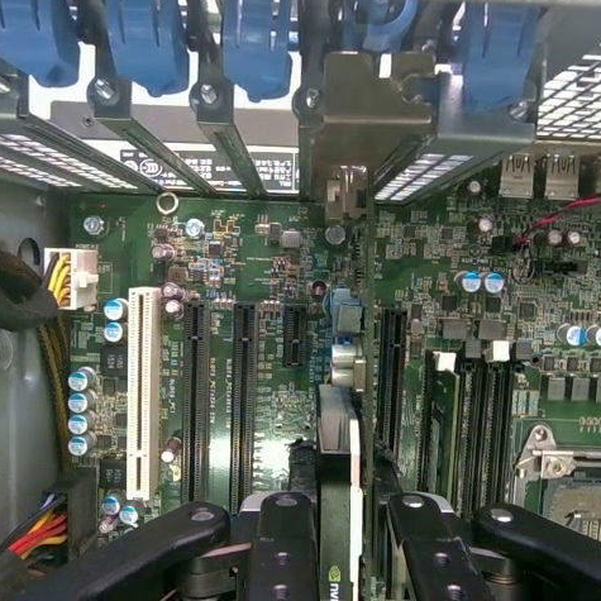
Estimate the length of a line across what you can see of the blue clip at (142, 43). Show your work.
Actual span ≈ 1.3 cm
Edge pixels: (111, 48), (185, 37)
Span in the image = √((185 - 111)² + (48 - 37)²) = 75 px
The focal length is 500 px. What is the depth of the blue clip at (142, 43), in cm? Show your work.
Depth = focal length × actual span / span in the image = 500 × 1.3 / 75 = 8.7 cm
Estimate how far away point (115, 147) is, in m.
0.129
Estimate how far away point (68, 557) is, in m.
0.191
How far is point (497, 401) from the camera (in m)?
0.211
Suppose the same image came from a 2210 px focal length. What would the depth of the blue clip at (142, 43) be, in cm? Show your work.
Depth = focal length × actual span / span in the image = 2210 × 1.3 / 75 = 38.3 cm
